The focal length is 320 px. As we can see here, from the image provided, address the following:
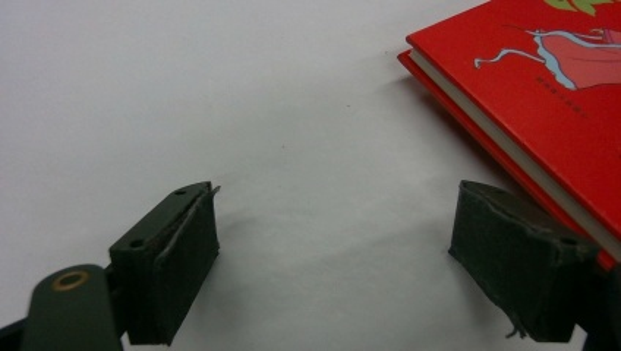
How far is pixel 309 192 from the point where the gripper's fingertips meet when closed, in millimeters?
10

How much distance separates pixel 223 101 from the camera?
13.2 centimetres

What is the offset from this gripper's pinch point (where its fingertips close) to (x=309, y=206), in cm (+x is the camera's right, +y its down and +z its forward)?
(-1.0, 0.4, -0.2)

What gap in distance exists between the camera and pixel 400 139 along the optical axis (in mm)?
124

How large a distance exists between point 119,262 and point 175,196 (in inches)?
0.93

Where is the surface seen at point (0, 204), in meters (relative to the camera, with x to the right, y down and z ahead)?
(-0.109, 0.010, 0.111)

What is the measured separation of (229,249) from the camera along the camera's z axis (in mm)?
105

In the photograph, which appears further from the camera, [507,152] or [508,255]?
[507,152]

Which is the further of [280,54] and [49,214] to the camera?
[280,54]

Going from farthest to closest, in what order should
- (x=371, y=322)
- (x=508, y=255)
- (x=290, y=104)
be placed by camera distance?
(x=290, y=104)
(x=371, y=322)
(x=508, y=255)

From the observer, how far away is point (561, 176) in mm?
91

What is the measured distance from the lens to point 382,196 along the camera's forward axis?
114 millimetres

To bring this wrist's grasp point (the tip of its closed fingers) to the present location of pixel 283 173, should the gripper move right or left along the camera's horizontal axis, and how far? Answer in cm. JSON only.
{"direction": "left", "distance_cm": 2.0}

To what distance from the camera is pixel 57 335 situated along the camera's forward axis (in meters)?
0.049

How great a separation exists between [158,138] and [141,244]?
0.071 m

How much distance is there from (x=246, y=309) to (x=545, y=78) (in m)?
0.125

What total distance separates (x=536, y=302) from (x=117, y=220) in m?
0.120

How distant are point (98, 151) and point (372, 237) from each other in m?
0.107

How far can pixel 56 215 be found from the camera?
0.359 ft

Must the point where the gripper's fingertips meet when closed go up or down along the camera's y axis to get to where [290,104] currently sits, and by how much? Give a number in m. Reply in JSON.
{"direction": "up", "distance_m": 0.037}

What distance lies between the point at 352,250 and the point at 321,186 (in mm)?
25

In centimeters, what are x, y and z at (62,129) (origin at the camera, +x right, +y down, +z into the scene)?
(-9.9, -1.8, 12.5)

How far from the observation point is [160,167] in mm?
118

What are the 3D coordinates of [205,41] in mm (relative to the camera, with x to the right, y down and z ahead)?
(-49, -62, 147)

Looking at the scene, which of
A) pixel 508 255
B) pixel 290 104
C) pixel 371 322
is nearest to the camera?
pixel 508 255

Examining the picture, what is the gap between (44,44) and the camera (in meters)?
0.145
